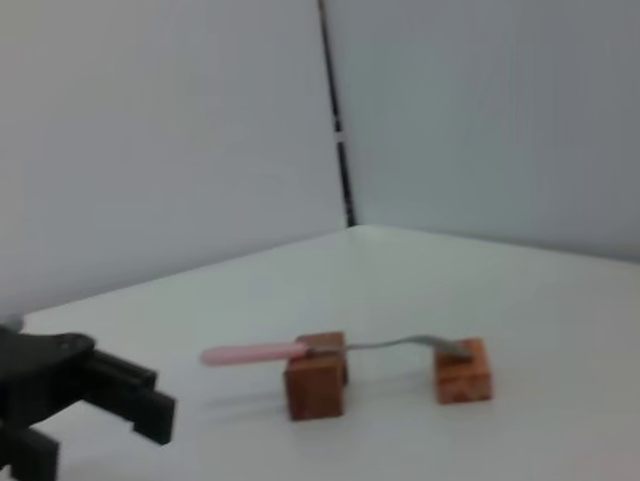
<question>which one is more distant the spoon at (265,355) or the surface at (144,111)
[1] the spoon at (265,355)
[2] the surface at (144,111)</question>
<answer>[2] the surface at (144,111)</answer>
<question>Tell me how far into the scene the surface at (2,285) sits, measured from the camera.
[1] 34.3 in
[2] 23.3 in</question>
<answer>[1] 34.3 in</answer>
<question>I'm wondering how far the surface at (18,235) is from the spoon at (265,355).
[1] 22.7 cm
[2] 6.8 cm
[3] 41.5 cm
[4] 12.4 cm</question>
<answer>[3] 41.5 cm</answer>
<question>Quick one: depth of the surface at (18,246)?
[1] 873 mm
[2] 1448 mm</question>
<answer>[1] 873 mm</answer>
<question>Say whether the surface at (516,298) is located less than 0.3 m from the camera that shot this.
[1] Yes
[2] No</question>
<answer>[2] No</answer>
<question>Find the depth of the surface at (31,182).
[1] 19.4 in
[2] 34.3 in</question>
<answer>[2] 34.3 in</answer>
